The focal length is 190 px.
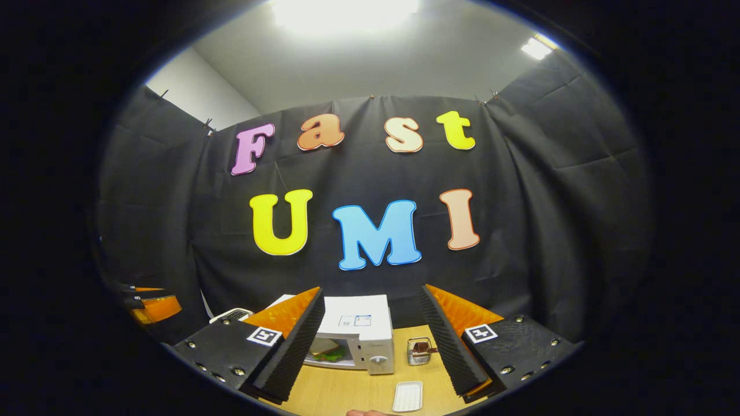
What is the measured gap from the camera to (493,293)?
2.141 feet

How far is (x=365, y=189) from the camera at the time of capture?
74.5 cm

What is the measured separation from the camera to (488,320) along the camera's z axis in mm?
77

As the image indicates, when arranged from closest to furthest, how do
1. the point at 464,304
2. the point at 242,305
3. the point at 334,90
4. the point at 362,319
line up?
1. the point at 464,304
2. the point at 362,319
3. the point at 242,305
4. the point at 334,90

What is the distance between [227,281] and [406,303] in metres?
0.848

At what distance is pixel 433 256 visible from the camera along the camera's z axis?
0.728m

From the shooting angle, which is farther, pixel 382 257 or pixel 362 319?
pixel 382 257

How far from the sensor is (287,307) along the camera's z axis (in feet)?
0.344

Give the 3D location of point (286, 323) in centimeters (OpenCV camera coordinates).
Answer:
(-5.0, 7.6, 8.3)

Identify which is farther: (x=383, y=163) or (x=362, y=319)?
(x=383, y=163)

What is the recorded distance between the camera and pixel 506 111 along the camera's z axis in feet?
2.137

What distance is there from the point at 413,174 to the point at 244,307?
42.38 inches

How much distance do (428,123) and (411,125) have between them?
9.8 cm

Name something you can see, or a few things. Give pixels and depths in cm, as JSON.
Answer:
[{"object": "white sticker", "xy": [358, 321], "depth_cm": 40.8}]

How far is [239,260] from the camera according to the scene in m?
0.652

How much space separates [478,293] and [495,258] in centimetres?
20.0

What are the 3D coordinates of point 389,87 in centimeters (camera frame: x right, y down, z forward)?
(21.0, -160.4, 164.7)

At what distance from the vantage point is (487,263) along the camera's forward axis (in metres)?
0.704
